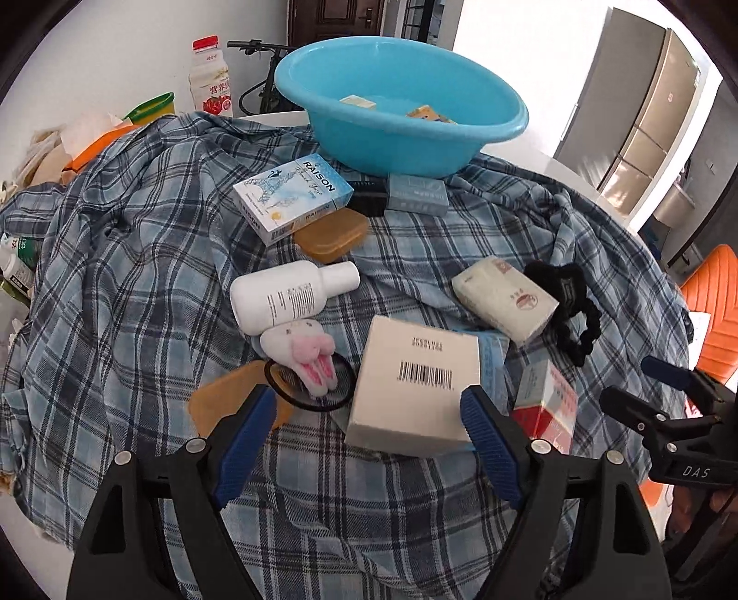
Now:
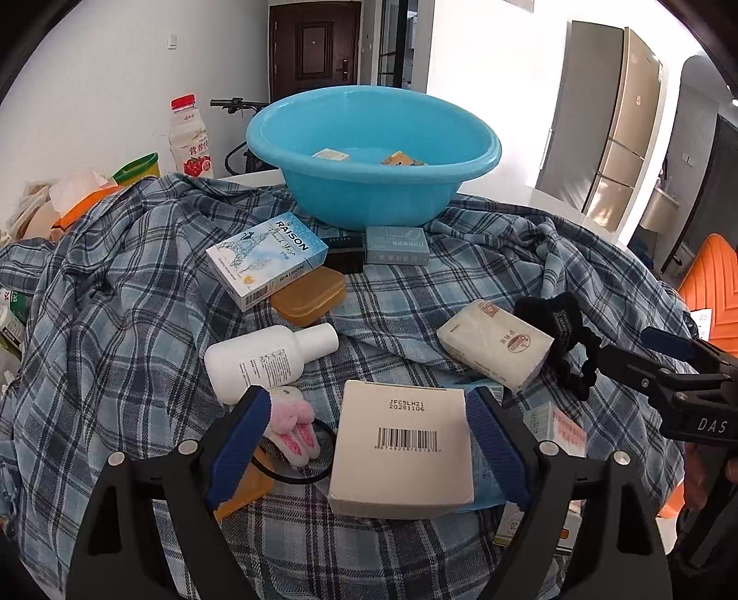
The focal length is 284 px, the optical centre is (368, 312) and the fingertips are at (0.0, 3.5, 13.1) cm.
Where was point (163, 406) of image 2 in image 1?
[184, 338]
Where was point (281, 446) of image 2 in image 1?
[302, 376]
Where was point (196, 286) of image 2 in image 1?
[220, 221]
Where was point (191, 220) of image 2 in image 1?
[213, 157]
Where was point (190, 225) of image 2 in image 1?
[213, 162]
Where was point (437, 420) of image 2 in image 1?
[453, 361]
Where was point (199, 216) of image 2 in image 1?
[221, 153]
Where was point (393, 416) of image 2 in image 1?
[414, 352]
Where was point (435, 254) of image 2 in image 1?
[454, 207]
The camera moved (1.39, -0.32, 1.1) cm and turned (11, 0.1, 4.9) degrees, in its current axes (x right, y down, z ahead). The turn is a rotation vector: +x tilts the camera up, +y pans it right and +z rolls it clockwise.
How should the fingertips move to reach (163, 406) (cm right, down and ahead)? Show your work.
Match in image 1: (184, 338)
Lens distortion: too large to triangulate
Estimated depth: about 14.4 cm
Right of the camera: about -13.6 cm
Down from the camera: about 6.3 cm
Offset = (right, down, depth) - fingertips = (-13.6, 6.3, 14.4) - (0.0, 3.5, 13.1) = (-13.6, 2.8, 1.3) cm
Is that point where the fingertips would close? no
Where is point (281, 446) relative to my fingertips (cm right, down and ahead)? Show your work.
Match in image 1: (302, 376)
Lens distortion: too large to triangulate
Estimated depth: about 13.7 cm
Right of the camera: about -4.8 cm
Down from the camera: about 7.3 cm
Offset = (right, down, depth) - fingertips = (-4.8, 7.3, 13.7) - (0.0, 3.5, 13.1) = (-4.8, 3.8, 0.6) cm
Is that point where the fingertips would close? no
